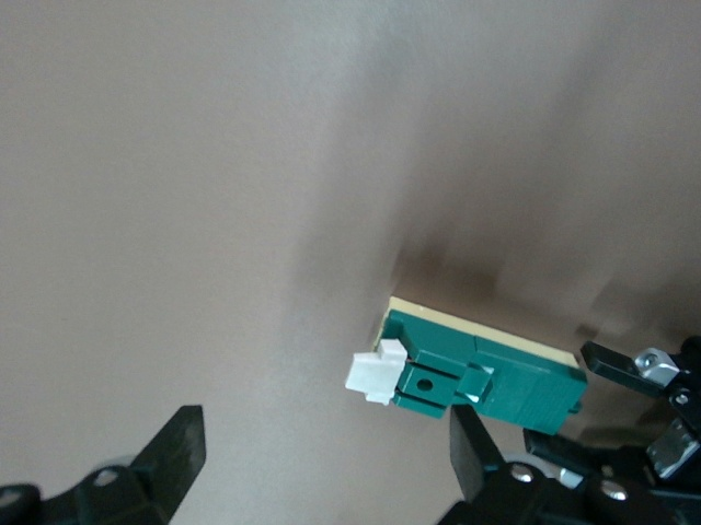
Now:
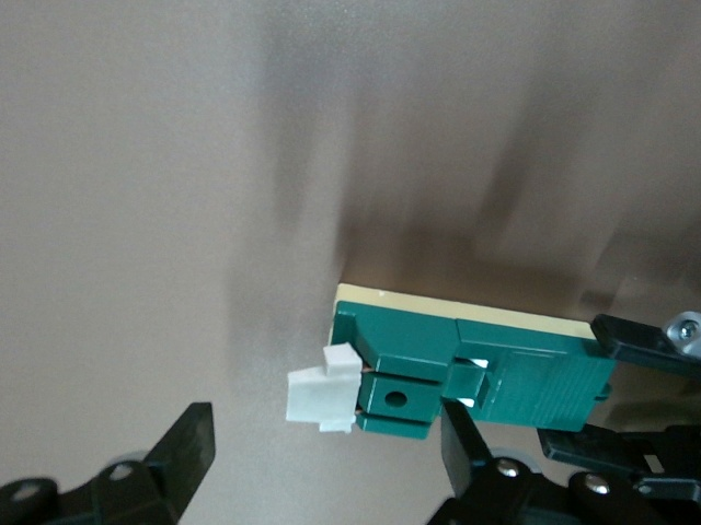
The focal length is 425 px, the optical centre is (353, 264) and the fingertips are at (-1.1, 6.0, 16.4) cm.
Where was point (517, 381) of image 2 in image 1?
[513, 388]
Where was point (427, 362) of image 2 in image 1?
[453, 361]
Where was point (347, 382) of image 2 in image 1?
[394, 366]
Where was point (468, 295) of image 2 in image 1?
[485, 319]
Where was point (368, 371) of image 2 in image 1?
[409, 361]
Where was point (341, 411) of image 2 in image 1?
[385, 388]
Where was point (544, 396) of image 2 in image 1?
[531, 403]
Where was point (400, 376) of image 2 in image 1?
[431, 369]
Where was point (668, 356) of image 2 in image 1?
[634, 376]
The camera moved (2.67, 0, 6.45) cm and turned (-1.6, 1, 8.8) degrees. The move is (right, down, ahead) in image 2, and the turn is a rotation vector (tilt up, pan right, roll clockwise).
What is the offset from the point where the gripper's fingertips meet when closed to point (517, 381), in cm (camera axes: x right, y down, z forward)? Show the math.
Match in image 1: (513, 388)
Lens distortion: small
Corrected for the turn = (513, 388) rotated by (1.6, -1, -8.8) degrees = (519, 350)
Disparity in y = 350 − 381 = -31 px
Pixels from centre = 350 − 264 = 86 px
Depth = (focal length × move down − pixels from centre × move ahead) / disparity = (425 × 0 − 86 × 6.45) / (-31) = (0 − 554.7) / (-31) = -554.7 / (-31) = 17.9 cm
Right of the camera = (x − centre x) × depth / focal length = (517 − 353) × 17.9 / 425 = 6.9 cm
Down from the camera = (y − centre y) × depth / focal length = (381 − 264) × 17.9 / 425 = 4.9 cm
Offset = (right, down, depth) − fingertips = (6.9, 4.9, 17.9) − (-1.1, 6.0, 16.4) = (8.0, -1.1, 1.5) cm
Between the fingers? no
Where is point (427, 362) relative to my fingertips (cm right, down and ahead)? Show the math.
Match in image 1: (453, 361)
Lens distortion: small
Corrected for the turn = (453, 361) rotated by (1.6, -1, -8.8) degrees = (457, 333)
Disparity in x = 457 − 427 = 30 px
Pixels from centre = 457 − 353 = 104 px
Depth = (focal length × move right − pixels from centre × move ahead) / disparity = (425 × 2.67 − 104 × 6.45) / 30 = (1134.75 − 670.8) / 30 = 463.95 / 30 = 15.5 cm
Right of the camera = (x − centre x) × depth / focal length = (427 − 353) × 15.5 / 425 = 2.7 cm
Down from the camera = (y − centre y) × depth / focal length = (362 − 264) × 15.5 / 425 = 3.6 cm
Offset = (right, down, depth) − fingertips = (2.7, 3.6, 15.5) − (-1.1, 6.0, 16.4) = (3.8, -2.4, -0.9) cm
Between the fingers? no
